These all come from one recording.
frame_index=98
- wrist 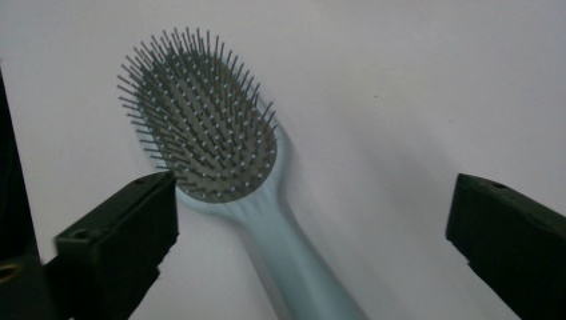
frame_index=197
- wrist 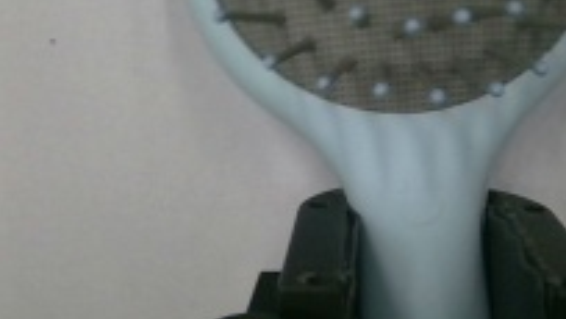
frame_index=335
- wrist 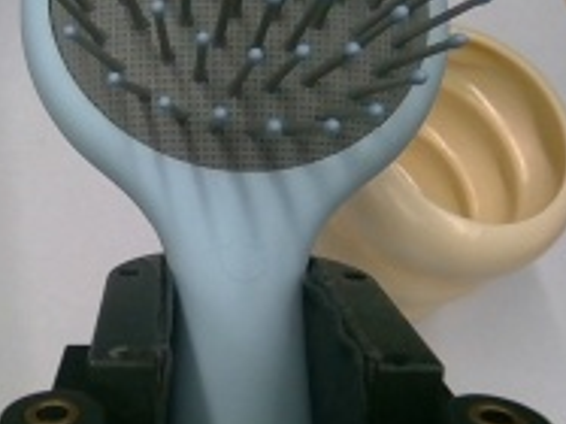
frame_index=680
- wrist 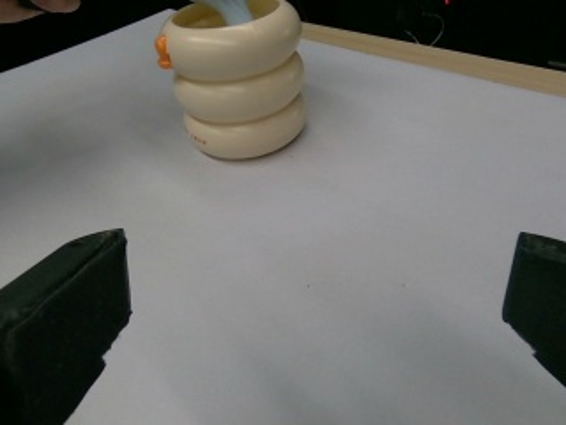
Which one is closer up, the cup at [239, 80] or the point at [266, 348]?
the point at [266, 348]
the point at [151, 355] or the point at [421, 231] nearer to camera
the point at [151, 355]
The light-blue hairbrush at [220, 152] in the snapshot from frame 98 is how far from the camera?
roughly 15.9 centimeters
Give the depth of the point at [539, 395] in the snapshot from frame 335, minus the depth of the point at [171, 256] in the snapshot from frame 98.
17.1 centimeters
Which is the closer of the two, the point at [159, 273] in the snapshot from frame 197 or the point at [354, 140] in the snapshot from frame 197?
the point at [354, 140] in the snapshot from frame 197
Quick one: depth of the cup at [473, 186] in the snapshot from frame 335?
roughly 30.0 centimeters
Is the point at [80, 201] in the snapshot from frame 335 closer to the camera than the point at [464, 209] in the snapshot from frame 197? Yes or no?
no
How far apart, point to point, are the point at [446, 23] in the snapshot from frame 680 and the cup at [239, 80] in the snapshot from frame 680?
roughly 160.8 centimeters
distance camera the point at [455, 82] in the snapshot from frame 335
roughly 28.6 centimeters
